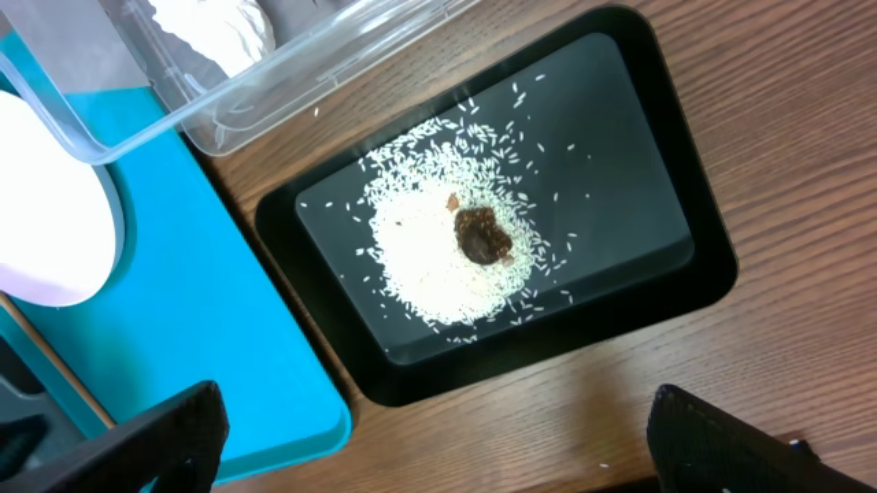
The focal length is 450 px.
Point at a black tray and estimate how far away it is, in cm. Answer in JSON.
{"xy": [644, 151], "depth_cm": 28.1}
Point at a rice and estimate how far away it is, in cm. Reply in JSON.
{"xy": [439, 260], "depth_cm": 33.2}
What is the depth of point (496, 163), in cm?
30.0
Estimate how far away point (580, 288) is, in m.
0.322
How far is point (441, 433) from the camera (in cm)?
39.6
